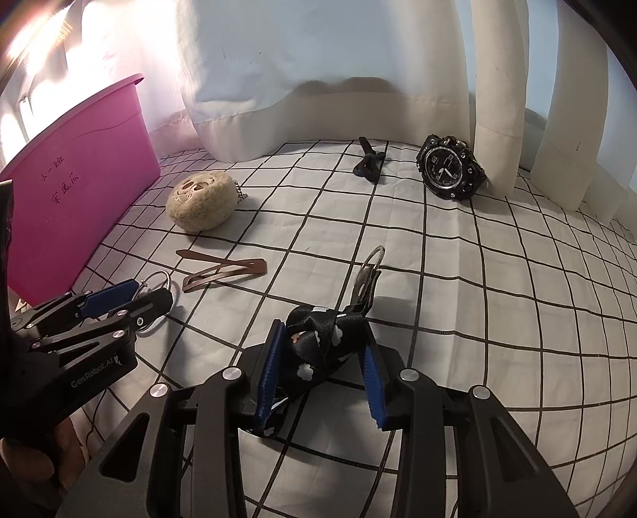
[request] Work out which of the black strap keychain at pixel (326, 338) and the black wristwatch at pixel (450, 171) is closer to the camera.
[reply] The black strap keychain.
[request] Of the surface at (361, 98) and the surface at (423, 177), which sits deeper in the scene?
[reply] The surface at (361, 98).
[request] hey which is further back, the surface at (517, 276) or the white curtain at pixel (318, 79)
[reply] The white curtain at pixel (318, 79).
